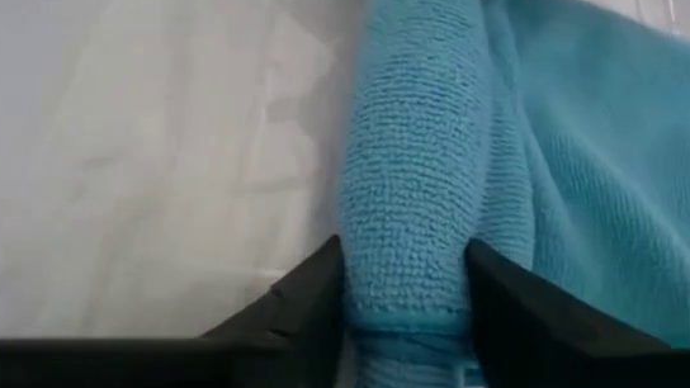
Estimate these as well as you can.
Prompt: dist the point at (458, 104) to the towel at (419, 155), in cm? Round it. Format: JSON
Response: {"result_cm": 2}

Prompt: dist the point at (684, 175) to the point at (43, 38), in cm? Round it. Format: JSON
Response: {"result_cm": 21}

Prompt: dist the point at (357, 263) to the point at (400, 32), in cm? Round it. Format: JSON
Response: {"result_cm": 6}

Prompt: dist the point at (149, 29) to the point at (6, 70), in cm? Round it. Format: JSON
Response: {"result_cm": 3}

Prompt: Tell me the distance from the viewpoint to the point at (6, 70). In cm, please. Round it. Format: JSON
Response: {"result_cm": 10}

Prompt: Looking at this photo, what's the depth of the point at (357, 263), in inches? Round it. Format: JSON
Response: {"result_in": 3}

